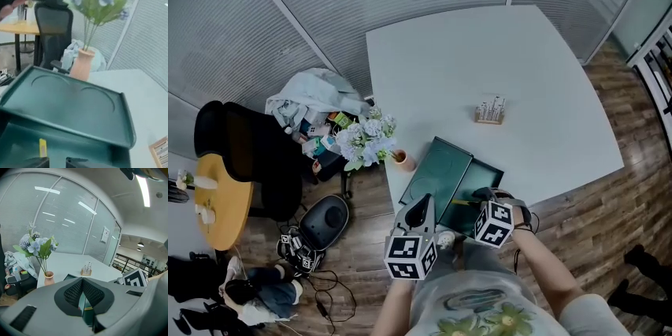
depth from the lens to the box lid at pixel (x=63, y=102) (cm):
18.8
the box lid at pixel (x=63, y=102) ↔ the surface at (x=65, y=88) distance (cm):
4.1
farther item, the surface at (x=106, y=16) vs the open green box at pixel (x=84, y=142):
surface at (x=106, y=16)
